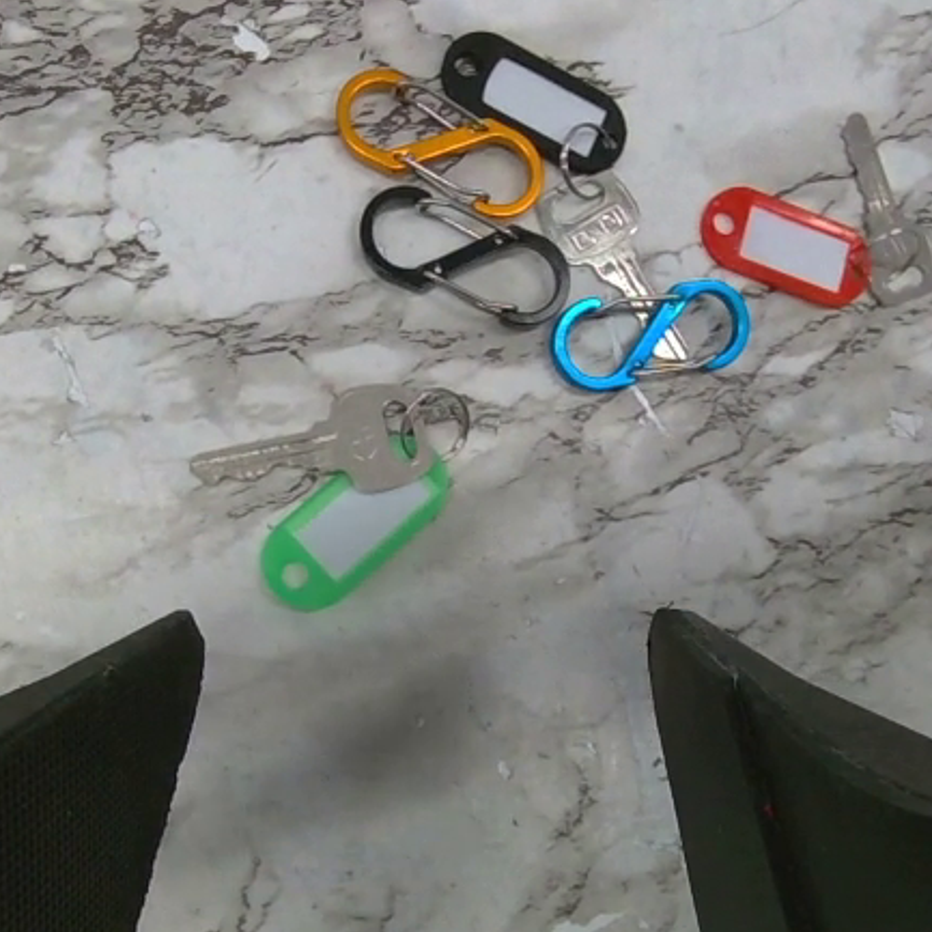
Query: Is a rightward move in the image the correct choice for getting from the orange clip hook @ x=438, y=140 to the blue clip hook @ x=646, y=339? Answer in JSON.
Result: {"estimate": "yes"}
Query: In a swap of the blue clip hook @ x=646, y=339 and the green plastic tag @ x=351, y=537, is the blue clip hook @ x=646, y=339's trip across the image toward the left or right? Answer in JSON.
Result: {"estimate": "left"}
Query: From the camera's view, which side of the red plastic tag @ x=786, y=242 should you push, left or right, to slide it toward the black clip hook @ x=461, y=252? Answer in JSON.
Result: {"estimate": "right"}
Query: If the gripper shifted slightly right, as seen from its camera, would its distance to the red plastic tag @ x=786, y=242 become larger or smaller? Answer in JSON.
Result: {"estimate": "smaller"}
